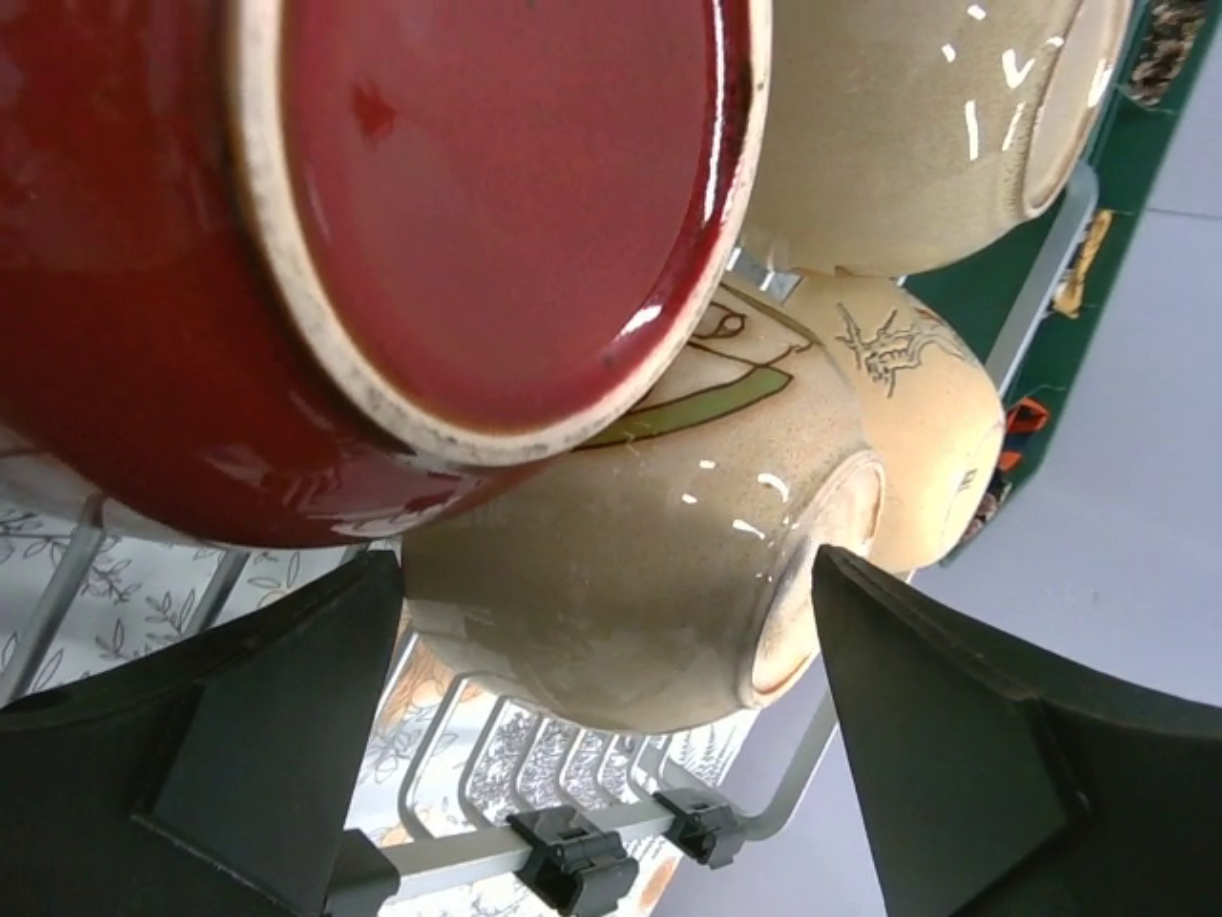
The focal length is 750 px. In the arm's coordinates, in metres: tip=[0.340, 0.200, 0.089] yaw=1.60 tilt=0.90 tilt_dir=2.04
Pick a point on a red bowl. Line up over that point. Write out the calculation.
Red bowl: pixel (382, 230)
Going straight down, the gripper lands at: (604, 563)
Offset right in the image ≈ -0.059 m
Offset up in the image ≈ 0.081 m
Image right, in the arm's axes = (cos(yaw), sin(yaw)) = (cos(1.60), sin(1.60)) = (-0.029, 1.000)
Image up, in the arm's axes = (-sin(yaw), cos(yaw)) = (-1.000, -0.029)
Move = offset right × image right + offset up × image up = -0.059 × (-0.029, 1.000) + 0.081 × (-1.000, -0.029) = (-0.079, -0.061) m
Target = tip + move = (0.340, 0.200) + (-0.079, -0.061) = (0.261, 0.139) m
Distance to move = √((-0.079)² + (-0.061)²) = 0.100 m
Lined up before moving (within 0.02 m)? 0.100 ≥ 0.02, so no
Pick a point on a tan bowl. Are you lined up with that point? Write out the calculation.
Tan bowl: pixel (650, 554)
Going straight down, the gripper lands at: (604, 563)
Offset right in the image ≈ -0.008 m (measured parallel to the ground, though from here the point appears right of the landing spot)
Offset up in the image ≈ 0.015 m
Image right, in the arm's axes = (cos(yaw), sin(yaw)) = (cos(1.60), sin(1.60)) = (-0.029, 1.000)
Image up, in the arm's axes = (-sin(yaw), cos(yaw)) = (-1.000, -0.029)
Move = offset right × image right + offset up × image up = -0.008 × (-0.029, 1.000) + 0.015 × (-1.000, -0.029) = (-0.015, -0.008) m
Target = tip + move = (0.340, 0.200) + (-0.015, -0.008) = (0.325, 0.192) m
Distance to move = √((-0.015)² + (-0.008)²) = 0.017 m
Lined up (within 0.02 m)? 0.017 < 0.02, so yes
